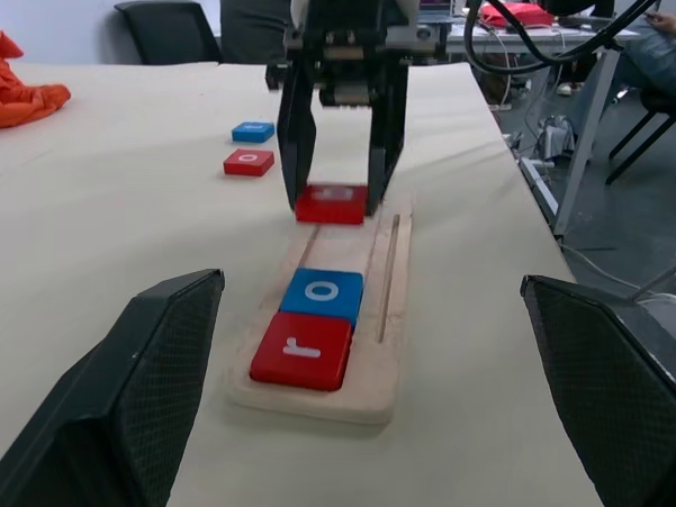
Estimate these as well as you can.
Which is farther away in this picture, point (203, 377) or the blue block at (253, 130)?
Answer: The blue block at (253, 130)
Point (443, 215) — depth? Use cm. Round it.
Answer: Approximately 27 cm
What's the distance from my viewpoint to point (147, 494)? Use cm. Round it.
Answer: Approximately 6 cm
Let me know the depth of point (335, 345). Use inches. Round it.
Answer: Approximately 6 in
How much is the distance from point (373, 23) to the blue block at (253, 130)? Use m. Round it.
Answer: Approximately 0.22 m
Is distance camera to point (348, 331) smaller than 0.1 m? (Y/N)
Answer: N
